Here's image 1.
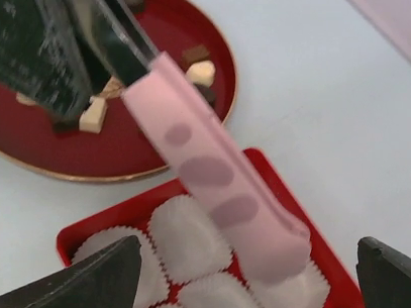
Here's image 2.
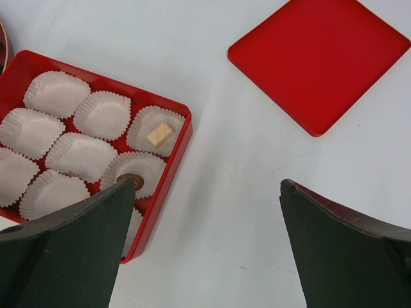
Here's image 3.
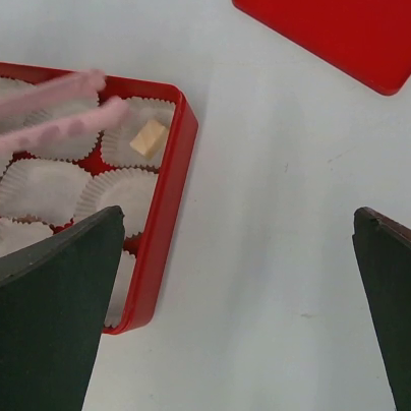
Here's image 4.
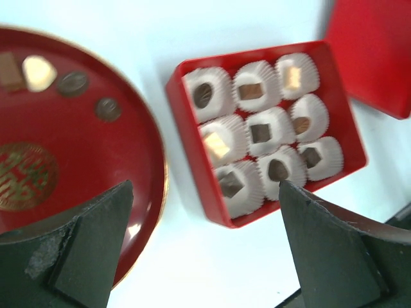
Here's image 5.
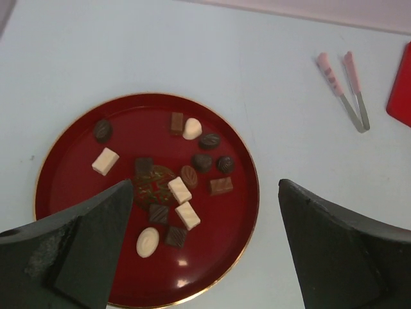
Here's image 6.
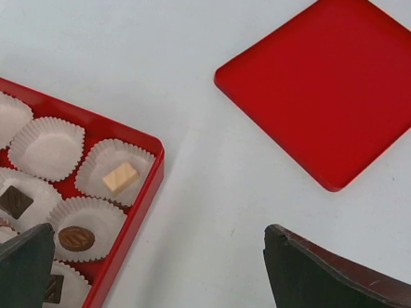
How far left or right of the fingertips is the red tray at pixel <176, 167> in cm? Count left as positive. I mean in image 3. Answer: 5.2
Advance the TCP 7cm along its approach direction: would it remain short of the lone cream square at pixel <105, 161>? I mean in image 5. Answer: Yes
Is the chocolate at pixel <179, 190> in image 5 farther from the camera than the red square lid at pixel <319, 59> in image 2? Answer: No
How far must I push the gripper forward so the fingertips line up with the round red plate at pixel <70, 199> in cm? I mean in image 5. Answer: 9.0
